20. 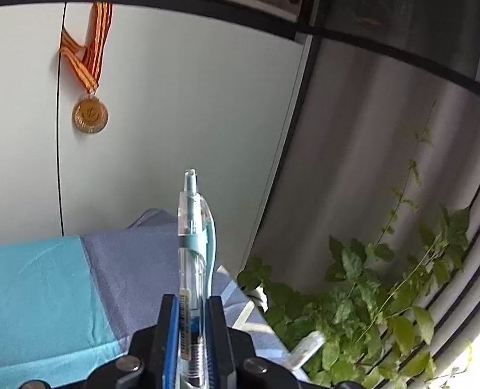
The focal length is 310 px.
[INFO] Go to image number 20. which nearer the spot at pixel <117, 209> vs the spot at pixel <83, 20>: The spot at pixel <83, 20>
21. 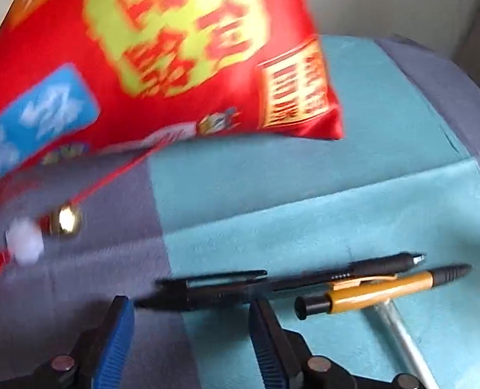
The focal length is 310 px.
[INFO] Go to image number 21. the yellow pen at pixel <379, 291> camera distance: 12.1 centimeters
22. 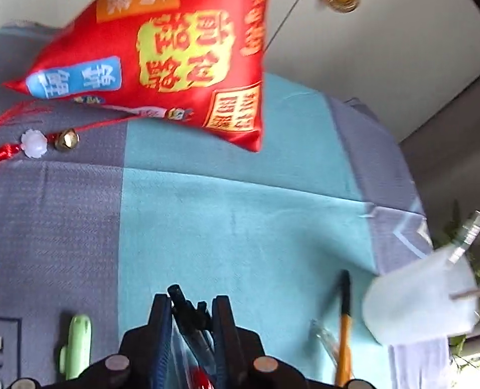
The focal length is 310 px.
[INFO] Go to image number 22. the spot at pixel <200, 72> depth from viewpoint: 19.1 centimeters
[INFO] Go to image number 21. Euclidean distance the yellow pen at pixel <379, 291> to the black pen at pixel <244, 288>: 6.1 centimeters
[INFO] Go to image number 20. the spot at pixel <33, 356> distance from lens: 19.9 centimeters
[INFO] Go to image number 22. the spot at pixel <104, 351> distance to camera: 15.4 centimeters
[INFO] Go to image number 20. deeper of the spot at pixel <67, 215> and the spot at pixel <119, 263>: The spot at pixel <67, 215>
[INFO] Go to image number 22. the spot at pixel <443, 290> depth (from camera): 19.1 centimeters
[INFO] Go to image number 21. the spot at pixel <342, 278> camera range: 12.5 centimeters
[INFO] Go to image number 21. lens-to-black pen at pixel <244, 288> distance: 12.6 centimeters
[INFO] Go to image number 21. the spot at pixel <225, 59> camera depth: 10.7 centimeters
